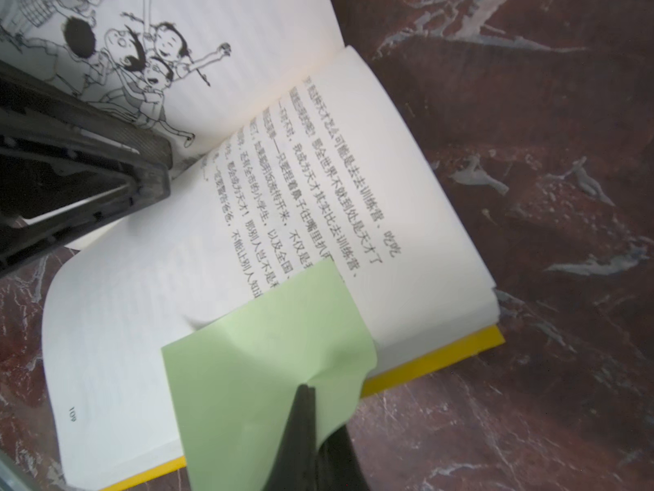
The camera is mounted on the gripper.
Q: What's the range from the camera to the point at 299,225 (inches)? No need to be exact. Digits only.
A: 4
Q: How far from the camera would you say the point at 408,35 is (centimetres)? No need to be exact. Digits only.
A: 14
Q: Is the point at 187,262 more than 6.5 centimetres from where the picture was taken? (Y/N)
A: Y
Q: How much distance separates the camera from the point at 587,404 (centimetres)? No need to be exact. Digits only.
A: 13
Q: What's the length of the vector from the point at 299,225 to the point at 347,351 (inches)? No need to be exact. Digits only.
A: 2
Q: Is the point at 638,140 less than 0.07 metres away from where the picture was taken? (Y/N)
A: N
